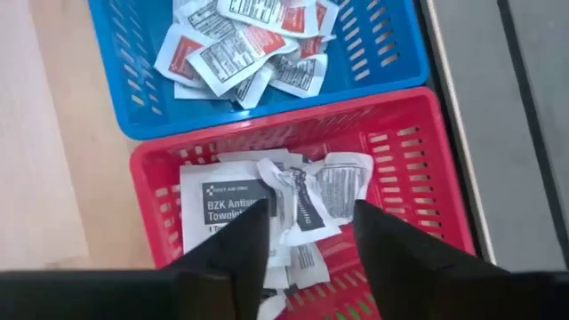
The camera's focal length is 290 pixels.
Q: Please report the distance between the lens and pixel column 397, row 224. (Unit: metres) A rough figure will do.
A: About 0.08 metres from the camera.
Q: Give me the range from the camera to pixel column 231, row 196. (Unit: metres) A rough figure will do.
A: Approximately 0.14 metres.
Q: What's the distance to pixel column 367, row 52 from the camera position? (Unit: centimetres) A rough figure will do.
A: Around 18 centimetres.
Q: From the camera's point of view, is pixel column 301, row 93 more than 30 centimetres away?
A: No
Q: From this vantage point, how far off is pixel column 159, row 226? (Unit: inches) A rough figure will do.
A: 5 inches or so.
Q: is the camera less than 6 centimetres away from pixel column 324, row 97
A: No
